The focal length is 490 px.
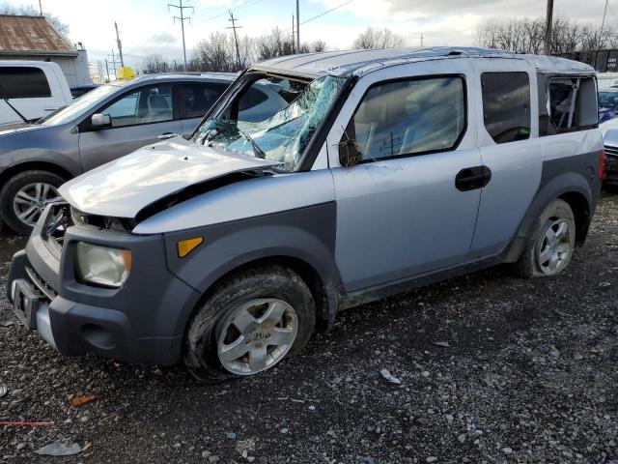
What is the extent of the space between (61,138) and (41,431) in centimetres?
409

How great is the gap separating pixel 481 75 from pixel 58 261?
2967 mm

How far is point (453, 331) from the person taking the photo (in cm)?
345

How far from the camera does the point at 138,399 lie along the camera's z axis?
2.74 meters

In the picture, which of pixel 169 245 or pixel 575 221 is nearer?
pixel 169 245

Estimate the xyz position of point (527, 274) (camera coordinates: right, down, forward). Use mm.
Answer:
(1872, 360, 4188)

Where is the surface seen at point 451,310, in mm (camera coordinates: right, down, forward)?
(1089, 602, 3740)

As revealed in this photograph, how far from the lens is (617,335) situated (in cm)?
338

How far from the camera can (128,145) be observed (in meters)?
5.93

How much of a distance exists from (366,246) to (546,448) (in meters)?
1.41

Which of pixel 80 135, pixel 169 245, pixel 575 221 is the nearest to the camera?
pixel 169 245

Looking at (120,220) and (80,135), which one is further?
(80,135)

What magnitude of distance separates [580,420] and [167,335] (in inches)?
86.4

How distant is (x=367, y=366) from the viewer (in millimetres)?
3033

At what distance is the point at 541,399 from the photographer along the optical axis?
2.72m

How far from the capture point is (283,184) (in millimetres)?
2717

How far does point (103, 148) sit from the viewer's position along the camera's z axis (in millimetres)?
5828

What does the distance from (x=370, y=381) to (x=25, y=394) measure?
198 centimetres

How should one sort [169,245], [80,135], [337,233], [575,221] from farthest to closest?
[80,135] > [575,221] > [337,233] > [169,245]

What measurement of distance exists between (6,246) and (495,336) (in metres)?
5.17

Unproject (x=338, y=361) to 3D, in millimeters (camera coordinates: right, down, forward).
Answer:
(186, 815, 3092)

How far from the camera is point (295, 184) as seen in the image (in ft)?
8.99

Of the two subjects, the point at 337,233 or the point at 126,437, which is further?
the point at 337,233
